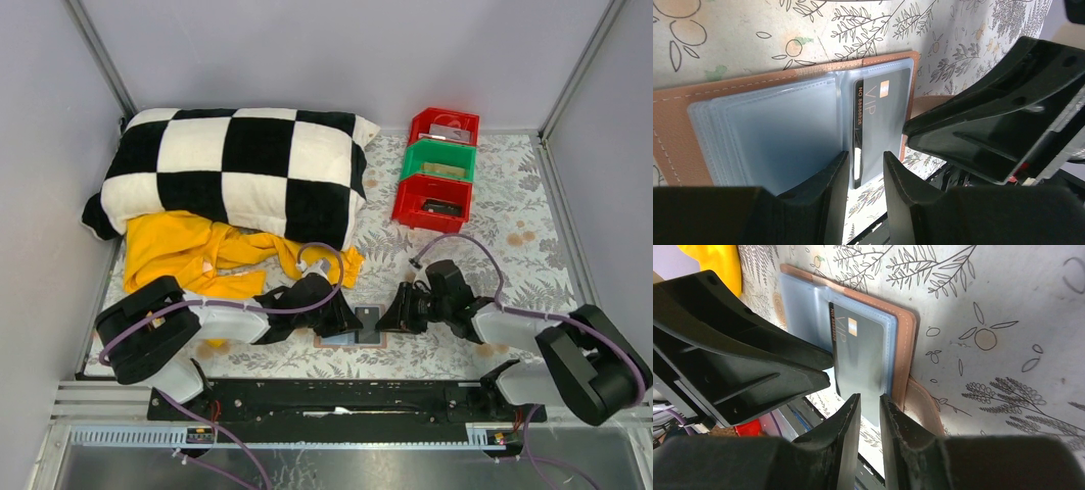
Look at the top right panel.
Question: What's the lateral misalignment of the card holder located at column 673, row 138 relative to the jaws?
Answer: left by 0.073 meters

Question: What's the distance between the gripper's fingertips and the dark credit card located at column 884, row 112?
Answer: 0.035 meters

